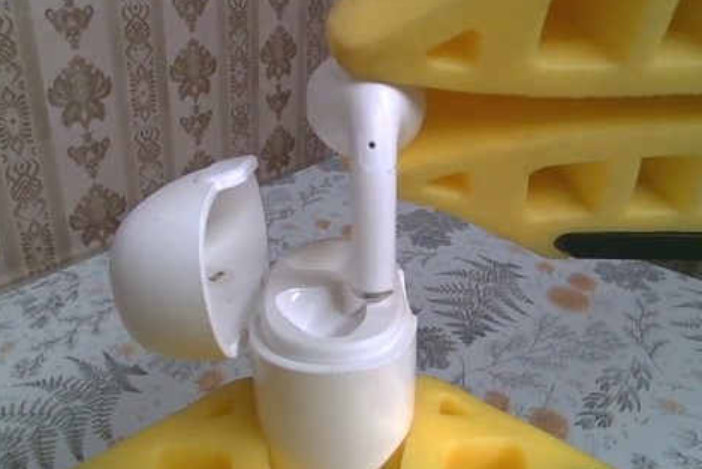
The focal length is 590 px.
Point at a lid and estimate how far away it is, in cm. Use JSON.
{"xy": [190, 250], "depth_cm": 6.2}
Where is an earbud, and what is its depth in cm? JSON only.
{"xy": [367, 120], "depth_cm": 7.0}
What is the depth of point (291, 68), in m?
0.81
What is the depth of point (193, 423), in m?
0.07
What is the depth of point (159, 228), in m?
0.06
